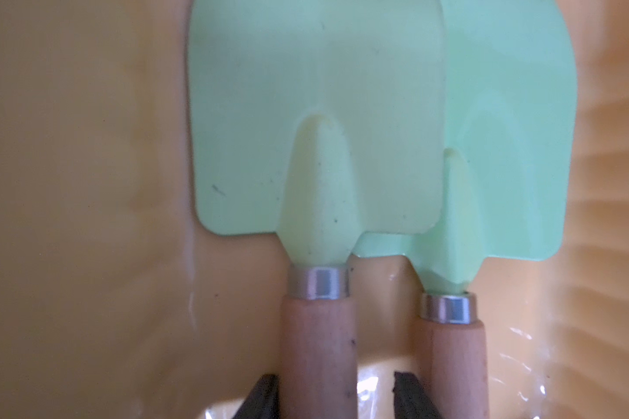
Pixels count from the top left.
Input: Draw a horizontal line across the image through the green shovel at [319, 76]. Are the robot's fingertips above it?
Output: no
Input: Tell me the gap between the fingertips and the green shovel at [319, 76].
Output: 9.2 centimetres
